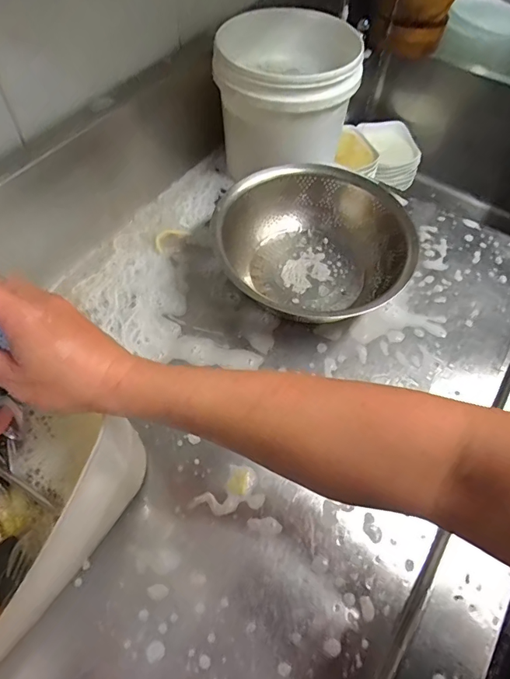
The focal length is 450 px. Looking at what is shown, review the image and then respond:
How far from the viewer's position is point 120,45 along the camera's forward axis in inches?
29.73

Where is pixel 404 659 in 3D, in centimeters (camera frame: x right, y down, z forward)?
(13.6, 29.1, 40.4)

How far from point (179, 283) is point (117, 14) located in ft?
1.496

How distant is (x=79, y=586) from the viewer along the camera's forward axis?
447 mm

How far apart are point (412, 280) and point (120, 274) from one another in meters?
0.437

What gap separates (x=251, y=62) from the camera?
2.448 feet

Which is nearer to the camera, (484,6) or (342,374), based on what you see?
(342,374)

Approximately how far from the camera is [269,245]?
685mm

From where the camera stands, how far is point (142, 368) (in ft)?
1.079

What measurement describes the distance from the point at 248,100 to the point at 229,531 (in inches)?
21.99

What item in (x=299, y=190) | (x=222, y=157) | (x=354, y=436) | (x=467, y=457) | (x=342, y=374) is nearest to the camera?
(x=467, y=457)

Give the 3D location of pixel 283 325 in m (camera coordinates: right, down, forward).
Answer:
(0.039, -0.019, 0.619)

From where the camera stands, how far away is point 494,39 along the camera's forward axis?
1.235 metres

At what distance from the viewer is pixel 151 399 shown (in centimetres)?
31.4

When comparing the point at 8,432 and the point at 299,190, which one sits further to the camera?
the point at 299,190

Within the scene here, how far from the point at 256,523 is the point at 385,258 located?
1.314 ft

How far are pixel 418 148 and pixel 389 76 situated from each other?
21.5 centimetres

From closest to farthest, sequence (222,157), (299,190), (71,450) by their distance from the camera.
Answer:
(71,450) → (299,190) → (222,157)

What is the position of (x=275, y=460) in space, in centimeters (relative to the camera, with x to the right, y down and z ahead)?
(1.4, 8.4, 31.0)

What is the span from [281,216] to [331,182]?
8.9 centimetres

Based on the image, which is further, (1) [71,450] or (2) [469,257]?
(2) [469,257]

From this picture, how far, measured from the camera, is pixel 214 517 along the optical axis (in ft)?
1.596

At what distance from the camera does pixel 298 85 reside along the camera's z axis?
586 millimetres
